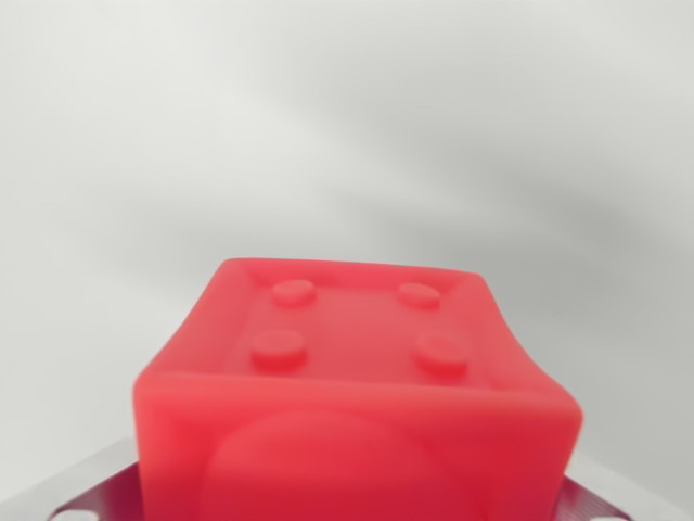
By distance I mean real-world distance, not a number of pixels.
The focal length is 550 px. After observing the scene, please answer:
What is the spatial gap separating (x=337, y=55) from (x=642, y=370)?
18.6 centimetres

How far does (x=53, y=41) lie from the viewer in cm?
21.0

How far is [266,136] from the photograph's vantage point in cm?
21.8

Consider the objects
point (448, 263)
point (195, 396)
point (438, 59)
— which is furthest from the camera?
point (448, 263)

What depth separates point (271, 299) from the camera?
9.3 centimetres

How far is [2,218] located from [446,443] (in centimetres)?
22.6

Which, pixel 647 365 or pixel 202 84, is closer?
pixel 202 84

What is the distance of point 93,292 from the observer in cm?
23.7

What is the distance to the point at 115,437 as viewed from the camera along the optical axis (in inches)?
10.09

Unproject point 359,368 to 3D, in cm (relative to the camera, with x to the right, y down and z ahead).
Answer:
(0.1, 1.4, 7.4)

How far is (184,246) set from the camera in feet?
0.757

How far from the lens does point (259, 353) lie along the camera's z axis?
0.072m

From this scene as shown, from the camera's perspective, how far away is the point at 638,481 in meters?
0.259

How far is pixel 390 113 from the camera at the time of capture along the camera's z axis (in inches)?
8.44

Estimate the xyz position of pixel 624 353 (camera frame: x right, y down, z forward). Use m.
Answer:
(0.117, 0.040, 0.240)

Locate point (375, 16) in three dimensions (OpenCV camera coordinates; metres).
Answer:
(0.008, -0.091, 0.205)

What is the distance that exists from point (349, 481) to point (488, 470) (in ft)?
0.061

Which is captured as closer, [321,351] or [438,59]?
[321,351]

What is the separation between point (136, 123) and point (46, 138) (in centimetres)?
3.7

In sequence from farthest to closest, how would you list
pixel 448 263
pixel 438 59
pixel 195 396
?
pixel 448 263 → pixel 438 59 → pixel 195 396

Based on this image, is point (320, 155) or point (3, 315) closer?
point (320, 155)

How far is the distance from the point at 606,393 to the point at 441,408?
0.208 metres

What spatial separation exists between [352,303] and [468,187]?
141 mm
